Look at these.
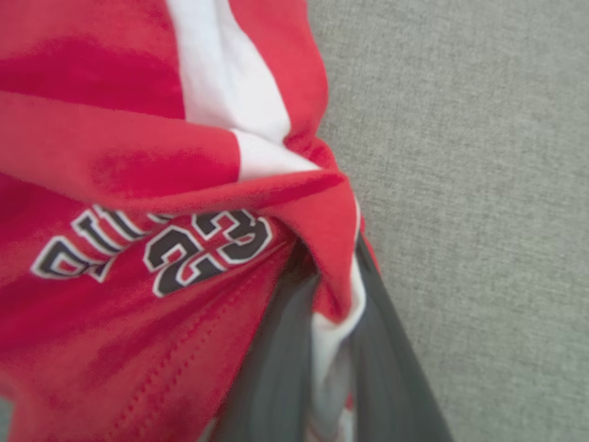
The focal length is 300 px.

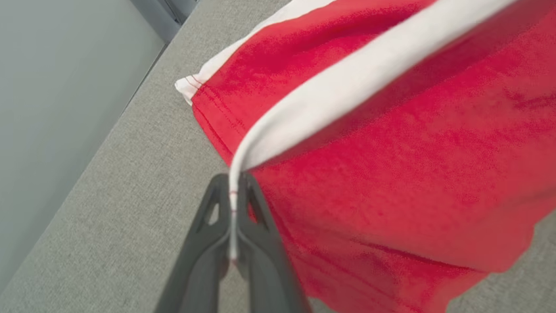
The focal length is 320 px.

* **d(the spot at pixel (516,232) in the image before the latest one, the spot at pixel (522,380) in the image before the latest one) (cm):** 5
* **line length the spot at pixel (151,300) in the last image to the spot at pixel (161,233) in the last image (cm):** 4
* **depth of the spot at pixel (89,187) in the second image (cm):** 21
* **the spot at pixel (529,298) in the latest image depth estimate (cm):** 17
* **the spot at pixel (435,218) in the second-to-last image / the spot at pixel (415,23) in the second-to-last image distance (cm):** 7
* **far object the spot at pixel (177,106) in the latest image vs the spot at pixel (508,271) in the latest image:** spot at pixel (177,106) in the latest image
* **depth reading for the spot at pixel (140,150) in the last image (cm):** 21
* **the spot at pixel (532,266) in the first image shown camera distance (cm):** 9
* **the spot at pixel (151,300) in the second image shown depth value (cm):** 18
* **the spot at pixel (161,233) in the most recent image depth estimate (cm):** 19
